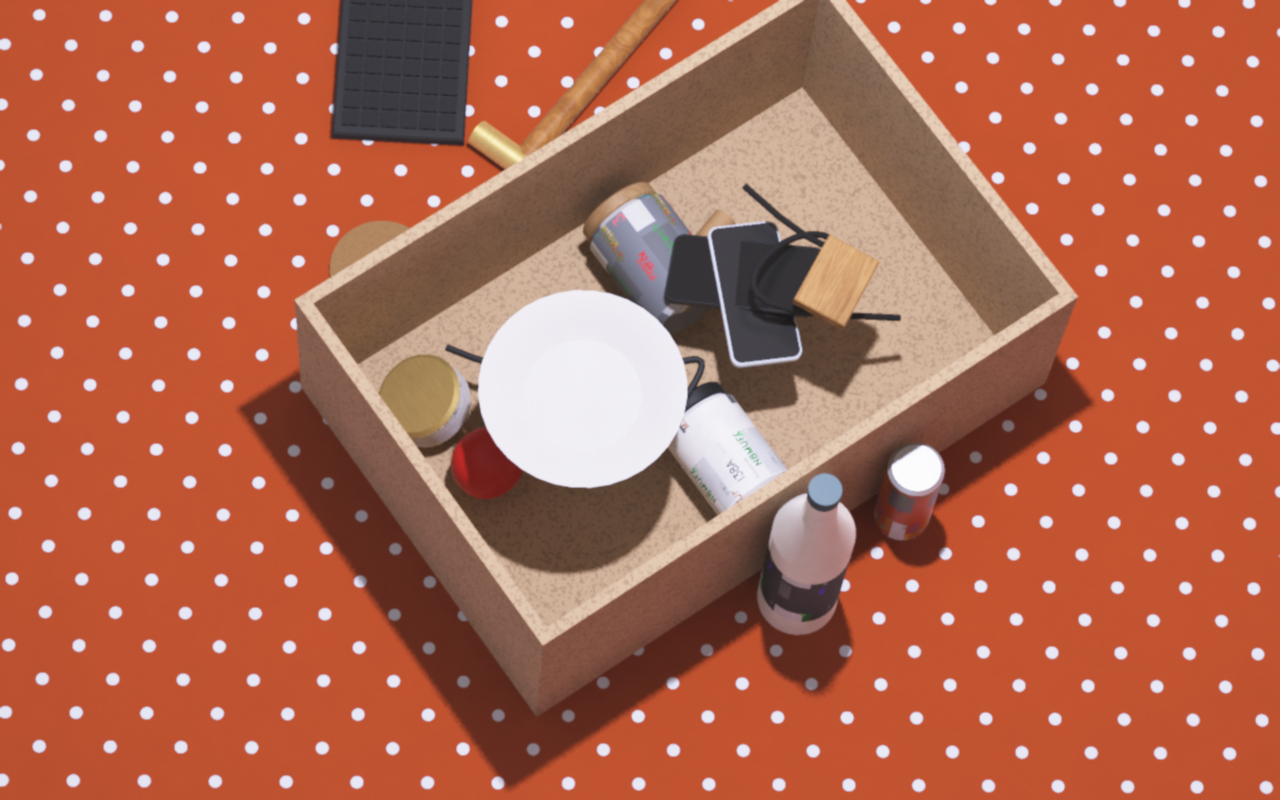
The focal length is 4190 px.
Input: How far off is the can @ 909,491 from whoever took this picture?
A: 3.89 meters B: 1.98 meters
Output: A
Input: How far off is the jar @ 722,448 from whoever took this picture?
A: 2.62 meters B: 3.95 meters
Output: B
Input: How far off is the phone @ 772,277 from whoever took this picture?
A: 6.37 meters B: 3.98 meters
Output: B
